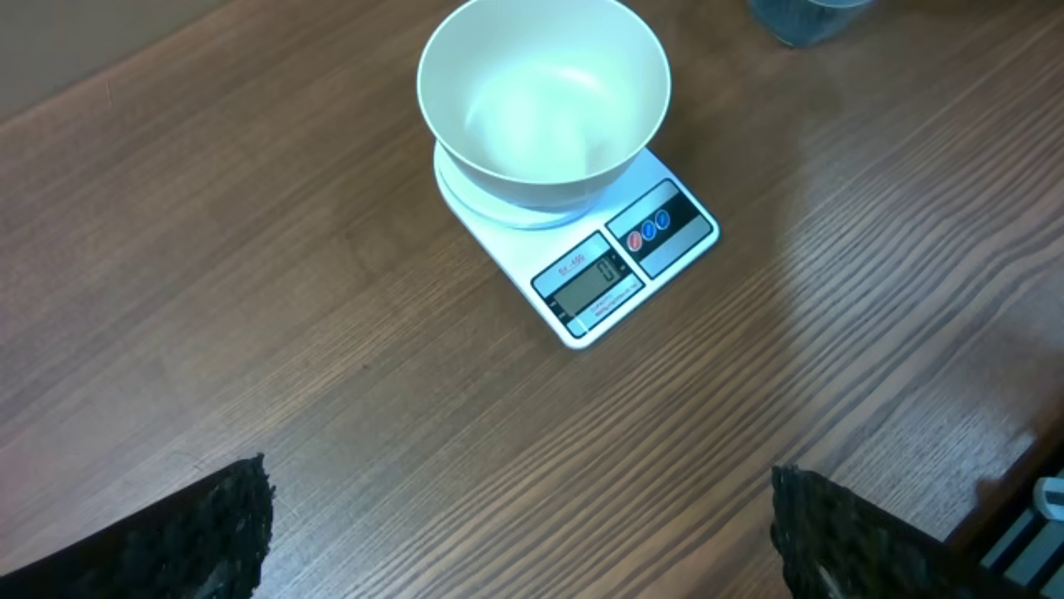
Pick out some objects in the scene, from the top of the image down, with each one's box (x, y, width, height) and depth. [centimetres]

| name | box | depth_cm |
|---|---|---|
| white bowl | [417, 0, 255, 208] | 41.9 |
| white digital kitchen scale | [434, 143, 286, 206] | 39.4 |

